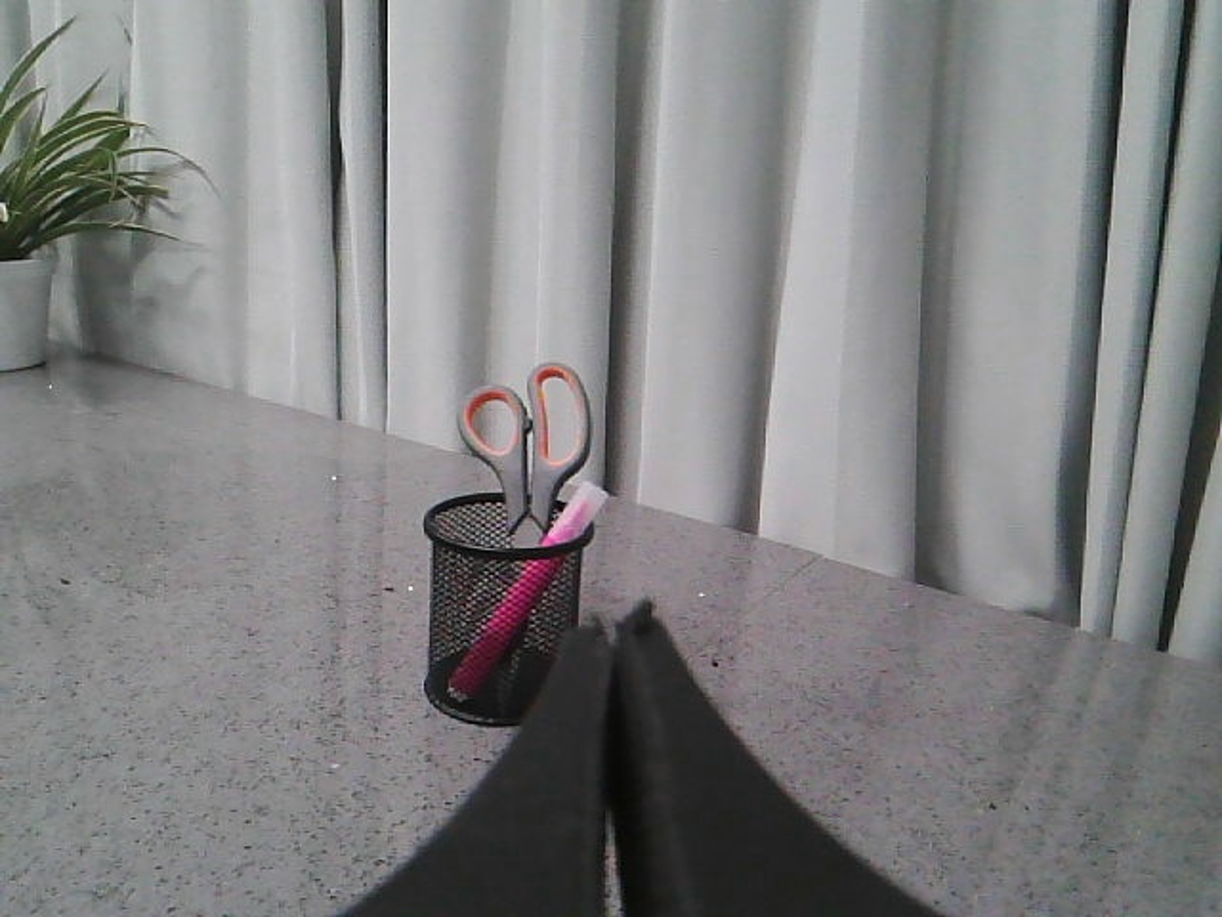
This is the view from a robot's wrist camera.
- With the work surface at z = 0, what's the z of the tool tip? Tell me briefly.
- The drop is 211 mm.
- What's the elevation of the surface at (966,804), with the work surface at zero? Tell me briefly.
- Its height is 0 mm.
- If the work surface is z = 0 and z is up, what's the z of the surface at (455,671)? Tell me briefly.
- Its height is 25 mm.
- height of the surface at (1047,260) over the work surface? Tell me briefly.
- It's 245 mm up.
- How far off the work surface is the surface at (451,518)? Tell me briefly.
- Its height is 90 mm.
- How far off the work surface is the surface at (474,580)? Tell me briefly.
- It's 78 mm up.
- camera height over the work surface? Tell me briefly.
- It's 272 mm up.
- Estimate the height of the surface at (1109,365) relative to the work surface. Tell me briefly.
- It's 183 mm up.
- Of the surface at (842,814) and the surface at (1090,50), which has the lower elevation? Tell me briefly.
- The surface at (842,814) is lower.
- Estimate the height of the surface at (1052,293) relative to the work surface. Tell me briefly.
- It's 224 mm up.
